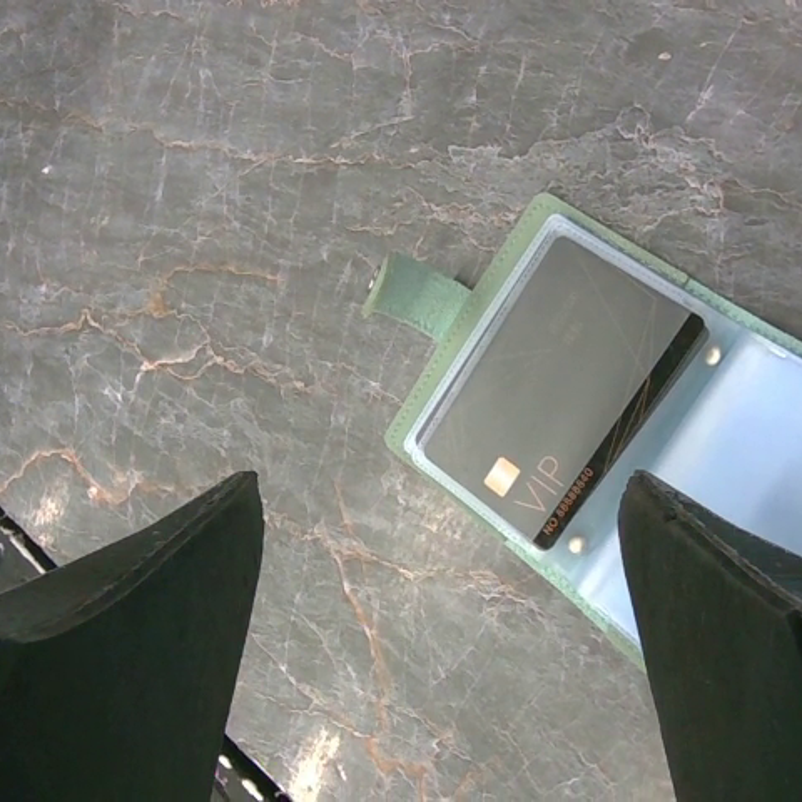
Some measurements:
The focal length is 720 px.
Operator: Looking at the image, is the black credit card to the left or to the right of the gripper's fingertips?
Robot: Right.
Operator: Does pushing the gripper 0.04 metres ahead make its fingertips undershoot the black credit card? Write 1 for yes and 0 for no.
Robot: 1
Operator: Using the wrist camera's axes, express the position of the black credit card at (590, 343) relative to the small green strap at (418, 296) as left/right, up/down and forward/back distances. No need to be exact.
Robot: 0.05 metres right, 0.02 metres down, 0.02 metres back.
